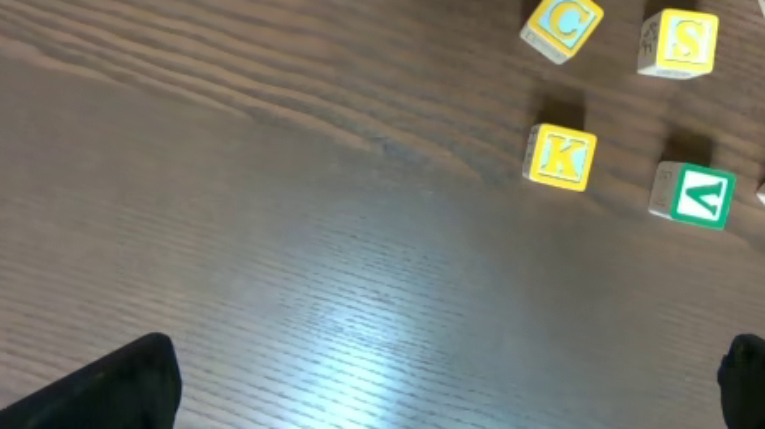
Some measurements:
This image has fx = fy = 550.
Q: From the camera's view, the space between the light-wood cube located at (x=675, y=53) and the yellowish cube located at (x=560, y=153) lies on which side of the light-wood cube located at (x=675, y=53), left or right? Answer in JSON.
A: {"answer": "left"}
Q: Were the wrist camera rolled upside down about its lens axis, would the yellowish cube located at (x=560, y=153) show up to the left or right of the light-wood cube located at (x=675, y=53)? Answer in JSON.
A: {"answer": "right"}
